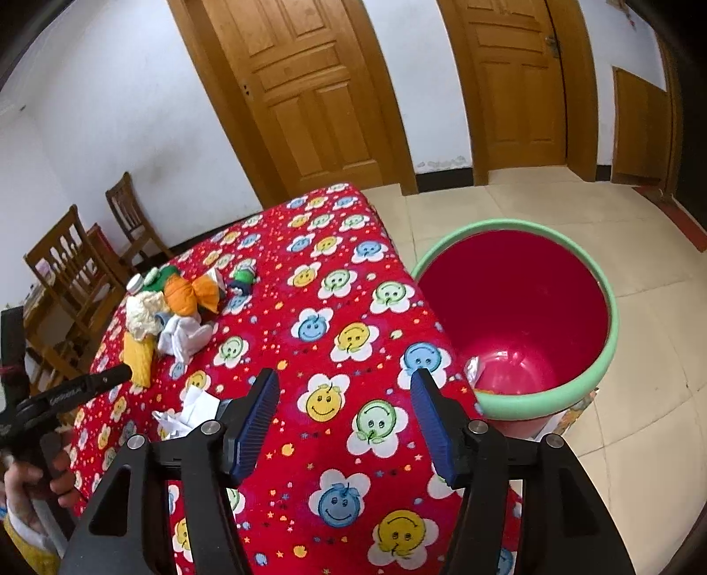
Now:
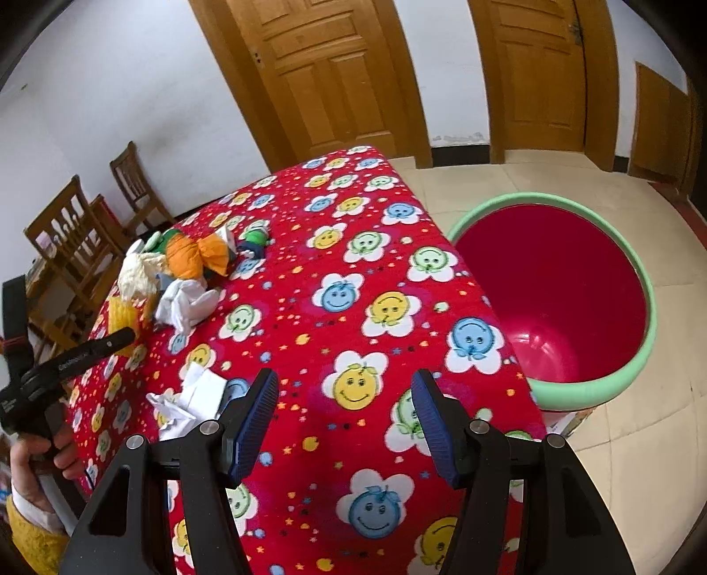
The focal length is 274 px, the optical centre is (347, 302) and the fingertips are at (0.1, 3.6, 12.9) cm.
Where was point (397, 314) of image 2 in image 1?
[359, 342]
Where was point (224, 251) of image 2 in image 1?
[215, 290]
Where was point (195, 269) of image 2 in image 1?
[191, 306]
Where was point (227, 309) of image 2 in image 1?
[220, 340]
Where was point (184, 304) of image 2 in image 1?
[182, 337]
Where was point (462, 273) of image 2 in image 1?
[418, 303]
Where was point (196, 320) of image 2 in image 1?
[194, 350]
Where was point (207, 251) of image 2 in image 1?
[201, 290]
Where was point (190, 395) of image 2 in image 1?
[190, 412]
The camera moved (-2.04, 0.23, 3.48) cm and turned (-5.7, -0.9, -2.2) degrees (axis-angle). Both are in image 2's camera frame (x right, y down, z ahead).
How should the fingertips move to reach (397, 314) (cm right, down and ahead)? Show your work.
Same point in image 1: (359, 342)
Lens distortion: small
Without the rotation = (359, 342) rotated by (5.7, 0.9, 2.2) degrees = (362, 315)
Parallax in x = 362 − 397 = -35 px
Pixels from centre = 362 − 347 = 15 px
Depth = (focal length × move right − pixels from centre × move ahead) / parallax = (274 × (-2.04) − 15 × 3.48) / (-35) = (-558.96 − 52.2) / (-35) = -611.16 / (-35) = 17.5 cm
Right of the camera = (x − centre x) × depth / focal length = (397 − 347) × 17.5 / 274 = 3.2 cm
Down from the camera = (y − centre y) × depth / focal length = (314 − 302) × 17.5 / 274 = 0.8 cm
From the fingertips = (right, down, depth) − fingertips = (3.2, 0.8, 17.5) − (0.1, 3.6, 12.9) = (3.1, -2.8, 4.6) cm
Between the fingers? no
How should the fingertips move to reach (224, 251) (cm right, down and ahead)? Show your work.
Same point in image 1: (215, 290)
Lens distortion: small
Without the rotation = (215, 290) rotated by (5.7, 0.9, 2.2) degrees = (220, 258)
Parallax in y = 258 − 251 = 7 px, too small to triangulate
Depth by eye ≈ 24.7 cm
Right of the camera ≈ -12.1 cm
Down from the camera ≈ -5.0 cm
From the fingertips = (right, down, depth) − fingertips = (-12.1, -5.0, 24.7) − (0.1, 3.6, 12.9) = (-12.2, -8.6, 11.8) cm
Between the fingers? no
